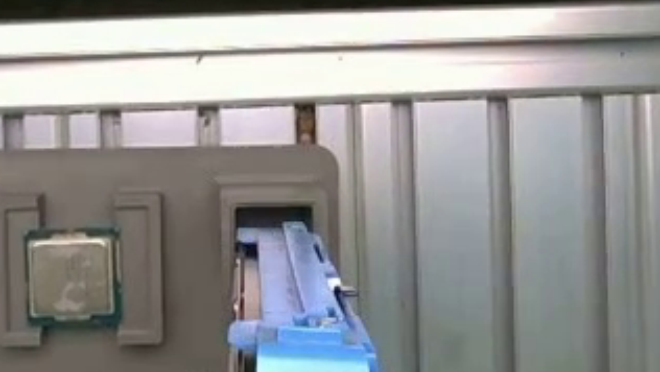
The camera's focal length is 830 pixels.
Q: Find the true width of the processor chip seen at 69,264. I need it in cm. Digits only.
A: 3.5
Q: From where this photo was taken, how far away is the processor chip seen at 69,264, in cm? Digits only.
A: 31.9
